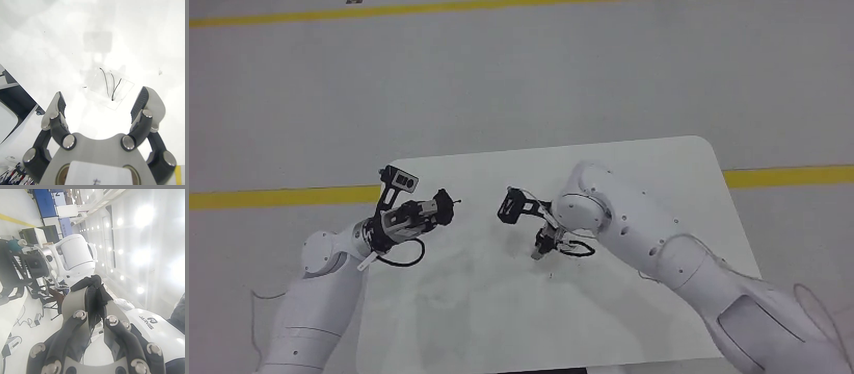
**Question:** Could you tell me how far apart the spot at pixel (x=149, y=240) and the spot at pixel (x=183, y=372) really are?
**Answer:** 5.23m

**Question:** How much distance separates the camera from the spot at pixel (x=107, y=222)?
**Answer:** 6.83m

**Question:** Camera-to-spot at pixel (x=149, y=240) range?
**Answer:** 4.72m

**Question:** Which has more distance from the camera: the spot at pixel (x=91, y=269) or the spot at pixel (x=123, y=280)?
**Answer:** the spot at pixel (x=123, y=280)

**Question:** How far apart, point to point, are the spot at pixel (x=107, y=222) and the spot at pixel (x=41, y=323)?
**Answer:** 6.32m

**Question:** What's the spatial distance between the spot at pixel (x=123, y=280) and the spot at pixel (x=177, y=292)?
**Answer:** 2.90m

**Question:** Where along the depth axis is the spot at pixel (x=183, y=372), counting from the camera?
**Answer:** 0.30m

